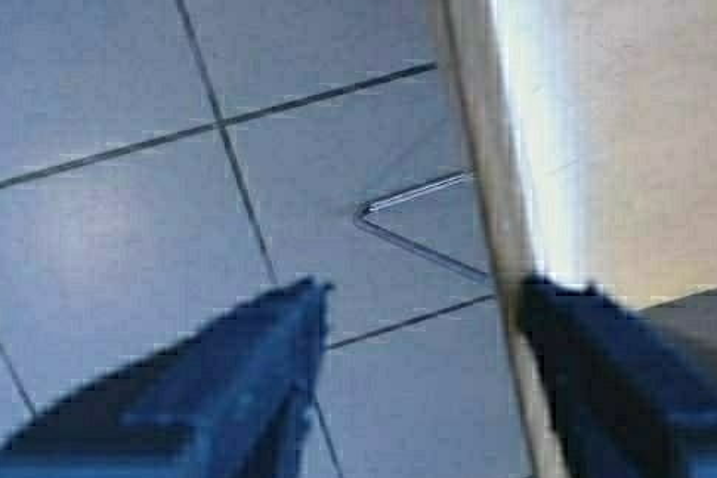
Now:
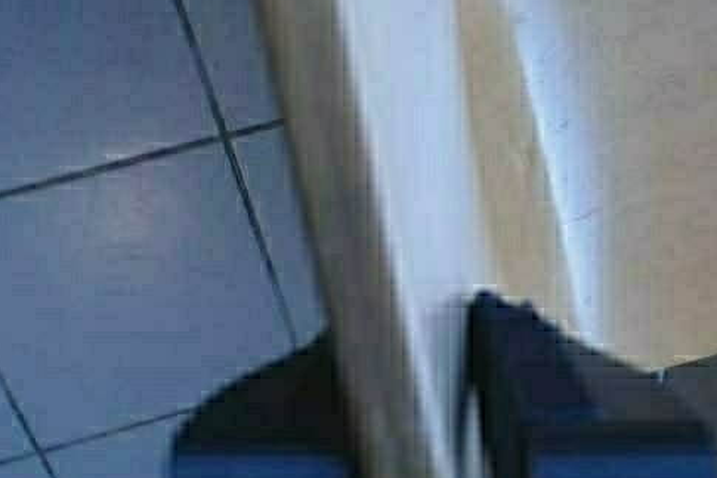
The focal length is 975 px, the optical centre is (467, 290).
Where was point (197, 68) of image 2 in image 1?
[194, 59]
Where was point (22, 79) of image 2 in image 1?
[27, 70]
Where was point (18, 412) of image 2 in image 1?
[20, 398]
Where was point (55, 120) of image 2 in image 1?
[58, 110]
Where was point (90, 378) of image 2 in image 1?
[91, 363]
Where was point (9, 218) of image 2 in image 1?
[13, 206]
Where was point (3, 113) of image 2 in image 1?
[8, 104]
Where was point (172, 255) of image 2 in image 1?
[170, 240]
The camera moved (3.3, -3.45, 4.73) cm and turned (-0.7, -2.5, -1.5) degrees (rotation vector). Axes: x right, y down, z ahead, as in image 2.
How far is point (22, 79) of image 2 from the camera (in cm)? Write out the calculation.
Same point in image 1: (27, 70)
Lens distortion: small
With the camera's turn undone = (27, 70) rotated by (0.7, 2.5, 1.5) degrees = (82, 51)
Disparity in x = 82 - 22 = 60 px
Pixels from centre = 82 - 467 = -385 px
Depth = (focal length * move right - pixels from centre * move ahead) / disparity = (975 * 3.3 - (-385) * 4.73) / 60 = (3217.5 - (-1821.05)) / 60 = 5038.55 / 60 = 84.0 cm
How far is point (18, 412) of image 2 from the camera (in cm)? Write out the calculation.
Same point in image 1: (20, 398)
Lens distortion: small
With the camera's turn undone = (20, 398) rotated by (0.7, 2.5, 1.5) degrees = (69, 373)
Disparity in x = 69 - 18 = 51 px
Pixels from centre = 69 - 467 = -398 px
Depth = (focal length * move right - pixels from centre * move ahead) / disparity = (975 * 3.3 - (-398) * 4.73) / 51 = (3217.5 - (-1882.54)) / 51 = 5100.04 / 51 = 100.0 cm
